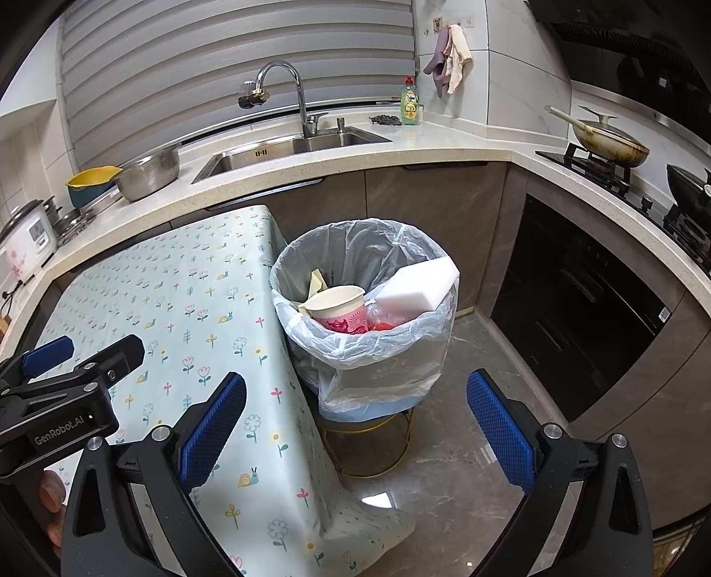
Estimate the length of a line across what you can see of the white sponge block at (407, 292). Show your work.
Physical size ≈ 11.5 cm
Opposite edges: (377, 303), (459, 274)
Size in the image = √((459 − 377)² + (303 − 274)²) = 87 px
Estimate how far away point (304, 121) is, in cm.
86.3
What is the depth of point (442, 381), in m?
1.02
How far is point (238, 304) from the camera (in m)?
0.33
